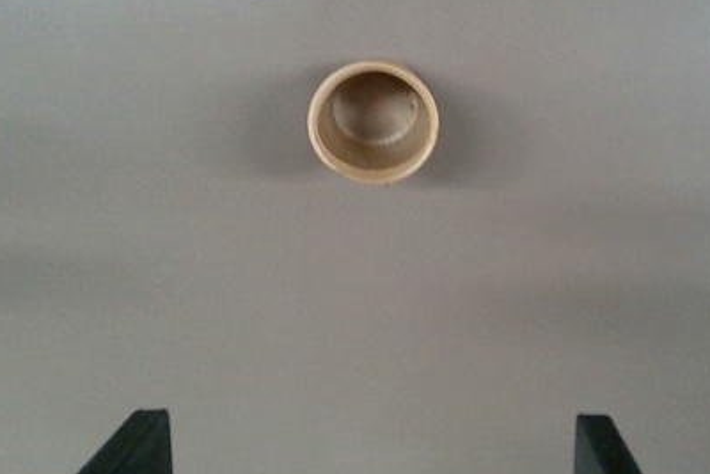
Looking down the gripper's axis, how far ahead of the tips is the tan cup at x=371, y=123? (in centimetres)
Something like 40.5 centimetres.
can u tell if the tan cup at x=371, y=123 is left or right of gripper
I'd say left.
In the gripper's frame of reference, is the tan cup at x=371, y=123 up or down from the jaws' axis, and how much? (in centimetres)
It's 6.0 centimetres up.
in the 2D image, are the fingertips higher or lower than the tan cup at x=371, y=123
In the 2D image, the fingertips appear lower than the tan cup at x=371, y=123.
